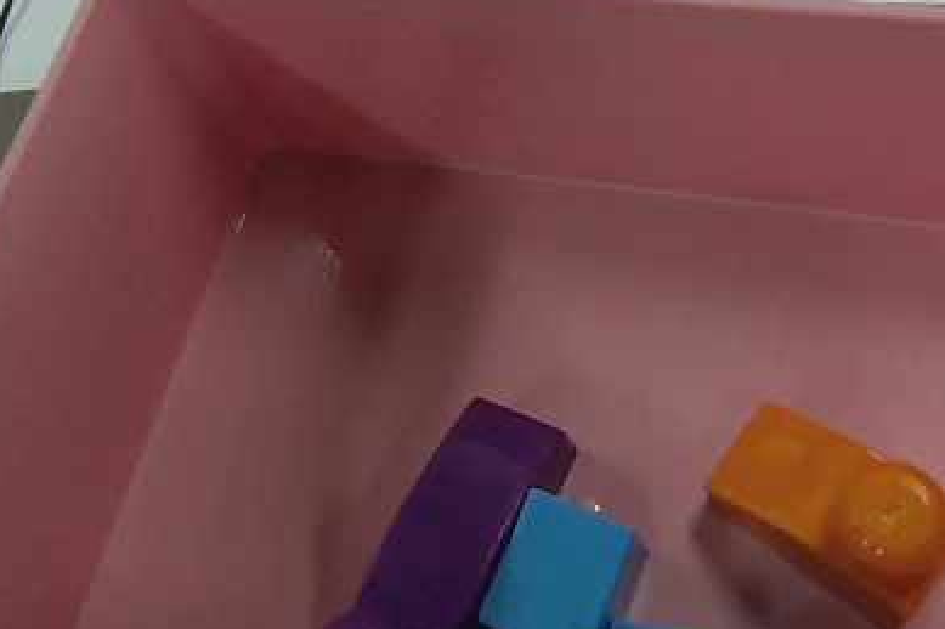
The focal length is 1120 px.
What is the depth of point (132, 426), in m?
0.37
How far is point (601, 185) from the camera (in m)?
0.39
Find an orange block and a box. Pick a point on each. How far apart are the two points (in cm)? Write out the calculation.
Orange block: pixel (851, 516), depth: about 27.1 cm
Box: pixel (309, 207), depth: about 40.3 cm
Gap across the image: about 17.6 cm
Depth gap = 40.3 - 27.1 = 13.2 cm
Distance = sqrt(gap across the image^2 + depth gap^2) = sqrt(17.6^2 + 13.2^2) = 22.0 cm
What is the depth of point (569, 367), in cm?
35.8
